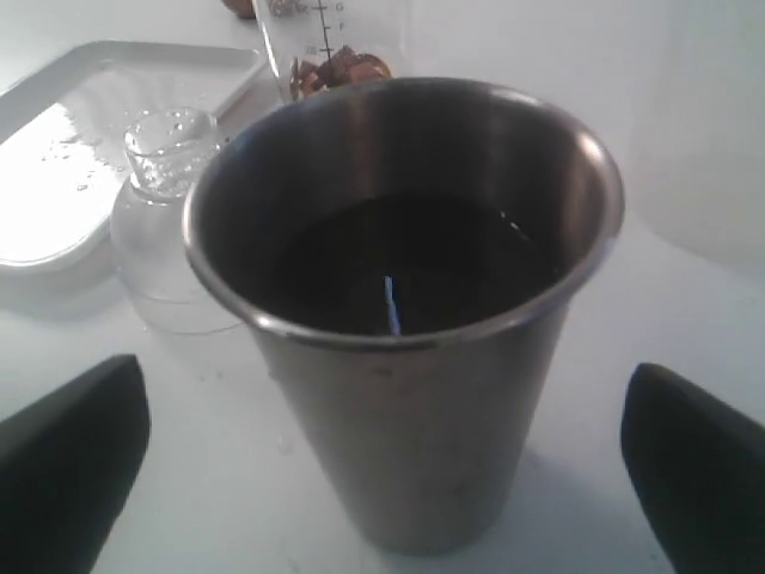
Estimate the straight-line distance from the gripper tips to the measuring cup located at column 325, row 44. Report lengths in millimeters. Around 236 mm, I'd say.
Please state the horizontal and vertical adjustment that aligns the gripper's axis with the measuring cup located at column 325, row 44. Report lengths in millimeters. You'd move 27 mm to the left and 72 mm up.
